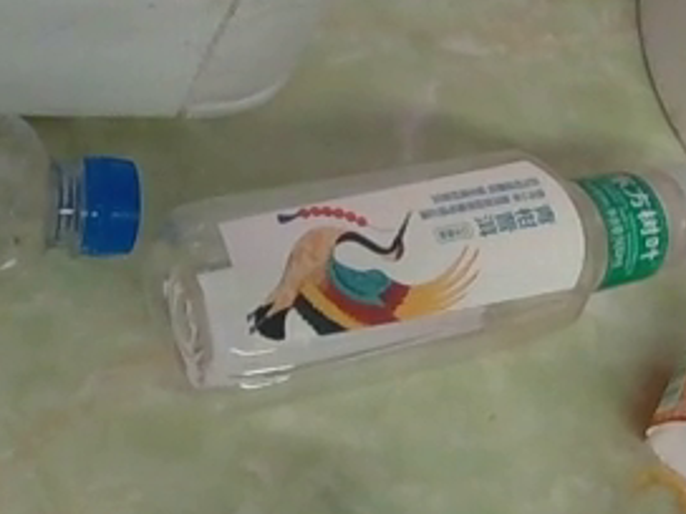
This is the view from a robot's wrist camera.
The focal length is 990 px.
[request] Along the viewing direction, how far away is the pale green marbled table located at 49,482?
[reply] roughly 29.3 cm
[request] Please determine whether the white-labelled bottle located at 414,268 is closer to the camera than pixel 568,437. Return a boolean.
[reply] true
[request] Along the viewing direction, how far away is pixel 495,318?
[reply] roughly 30.7 cm
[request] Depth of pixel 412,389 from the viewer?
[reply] roughly 34.7 cm
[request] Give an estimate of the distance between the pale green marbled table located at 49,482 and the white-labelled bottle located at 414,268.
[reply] roughly 12.6 cm
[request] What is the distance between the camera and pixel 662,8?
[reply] roughly 43.2 cm
